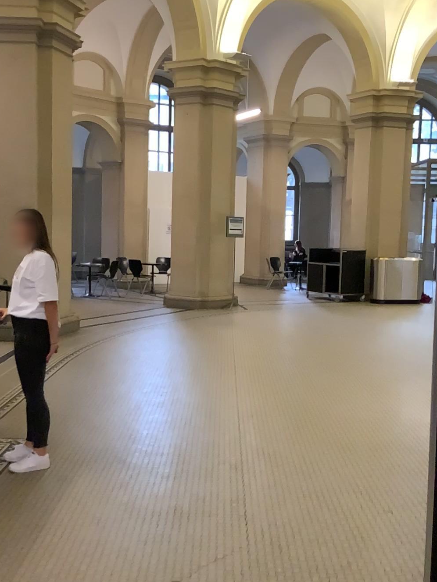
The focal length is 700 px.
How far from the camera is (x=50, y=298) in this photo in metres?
4.38

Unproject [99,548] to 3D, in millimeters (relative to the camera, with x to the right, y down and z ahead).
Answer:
(-581, 1261, 3444)

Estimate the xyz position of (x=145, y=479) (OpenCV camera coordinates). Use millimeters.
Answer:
(-449, 1165, 4342)

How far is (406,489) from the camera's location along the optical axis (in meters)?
4.30

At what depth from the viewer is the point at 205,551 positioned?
345cm

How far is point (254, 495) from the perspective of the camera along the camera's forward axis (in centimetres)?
414

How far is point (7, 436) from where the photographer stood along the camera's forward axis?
485cm

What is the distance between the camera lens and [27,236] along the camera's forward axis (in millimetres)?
4357

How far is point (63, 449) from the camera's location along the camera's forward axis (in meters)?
4.80

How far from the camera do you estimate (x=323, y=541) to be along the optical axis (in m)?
3.58

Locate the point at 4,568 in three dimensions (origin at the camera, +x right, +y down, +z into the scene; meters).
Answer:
(-0.98, 1.27, 3.22)

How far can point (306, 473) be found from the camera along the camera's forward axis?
451 cm
